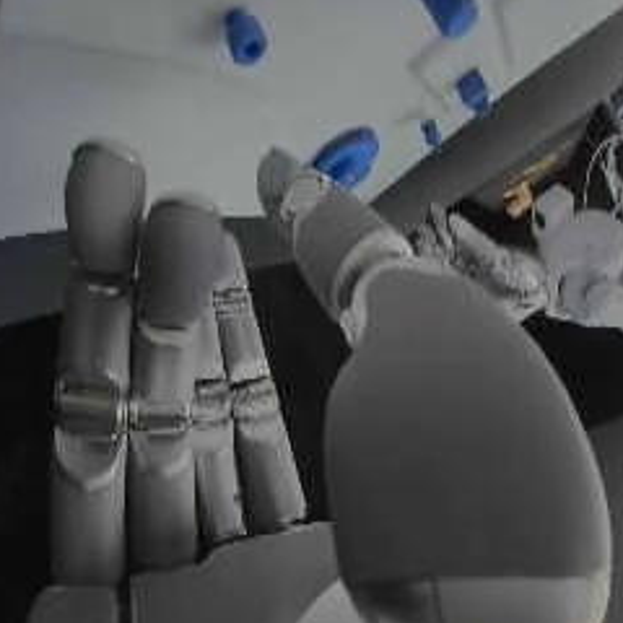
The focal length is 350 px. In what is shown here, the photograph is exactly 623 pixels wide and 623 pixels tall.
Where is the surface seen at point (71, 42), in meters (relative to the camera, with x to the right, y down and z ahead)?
(-0.077, -0.070, 0.085)

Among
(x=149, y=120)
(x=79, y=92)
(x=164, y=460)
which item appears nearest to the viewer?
(x=164, y=460)

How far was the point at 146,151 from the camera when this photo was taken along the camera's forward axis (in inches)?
6.21

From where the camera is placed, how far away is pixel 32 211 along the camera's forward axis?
0.139 m

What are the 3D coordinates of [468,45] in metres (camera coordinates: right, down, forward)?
(0.108, -0.148, 0.203)

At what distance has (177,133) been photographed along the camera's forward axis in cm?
16.0

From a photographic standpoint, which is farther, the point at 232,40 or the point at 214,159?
the point at 214,159

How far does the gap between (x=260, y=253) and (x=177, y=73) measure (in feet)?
0.973

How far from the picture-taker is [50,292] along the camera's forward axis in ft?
0.750

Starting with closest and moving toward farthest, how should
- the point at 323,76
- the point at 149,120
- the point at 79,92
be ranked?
the point at 79,92 → the point at 149,120 → the point at 323,76

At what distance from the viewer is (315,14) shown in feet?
0.431

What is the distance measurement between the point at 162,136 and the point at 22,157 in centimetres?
6.7

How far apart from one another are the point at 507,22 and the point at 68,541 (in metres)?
0.311

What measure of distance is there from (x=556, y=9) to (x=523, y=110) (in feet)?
0.742

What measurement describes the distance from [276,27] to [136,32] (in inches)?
2.27

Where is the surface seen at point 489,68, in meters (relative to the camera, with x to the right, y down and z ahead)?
(0.148, -0.163, 0.244)

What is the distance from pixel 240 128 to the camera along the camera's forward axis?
184 mm

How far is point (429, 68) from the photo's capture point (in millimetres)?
212

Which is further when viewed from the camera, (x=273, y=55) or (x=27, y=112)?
(x=273, y=55)

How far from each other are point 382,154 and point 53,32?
11.20 inches

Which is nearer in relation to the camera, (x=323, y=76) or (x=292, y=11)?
(x=292, y=11)

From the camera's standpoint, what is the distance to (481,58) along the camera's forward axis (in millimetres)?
224

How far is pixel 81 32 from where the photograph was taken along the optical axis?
0.276 feet
